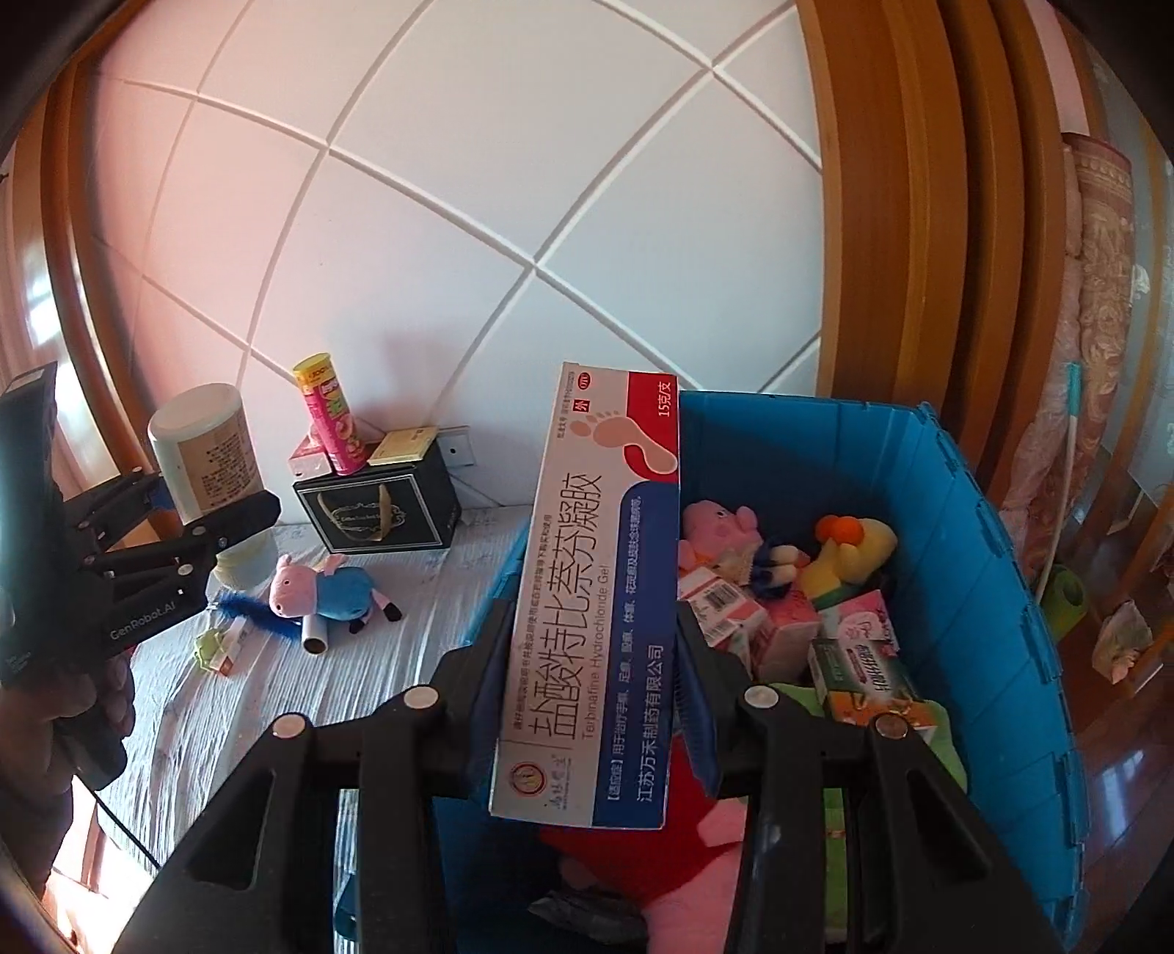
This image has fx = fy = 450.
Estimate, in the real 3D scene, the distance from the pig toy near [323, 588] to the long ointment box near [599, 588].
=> 67.9 cm
